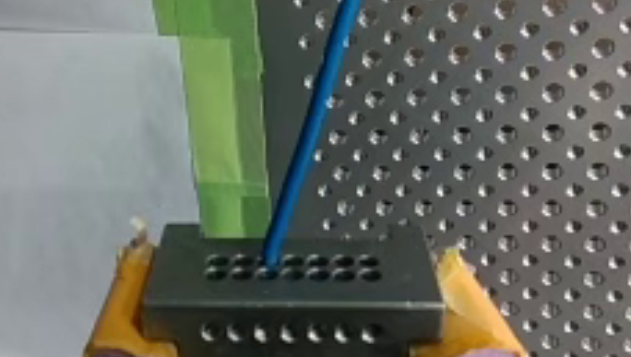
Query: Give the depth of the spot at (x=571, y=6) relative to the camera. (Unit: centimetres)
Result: 36.1 cm
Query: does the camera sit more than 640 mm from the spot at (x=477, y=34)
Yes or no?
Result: no
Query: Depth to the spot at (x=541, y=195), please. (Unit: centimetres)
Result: 40.5 cm
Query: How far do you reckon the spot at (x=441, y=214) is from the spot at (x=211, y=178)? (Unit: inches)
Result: 4.7 in
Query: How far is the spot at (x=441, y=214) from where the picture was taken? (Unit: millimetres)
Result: 421 mm
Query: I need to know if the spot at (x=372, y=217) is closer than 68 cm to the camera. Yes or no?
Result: yes
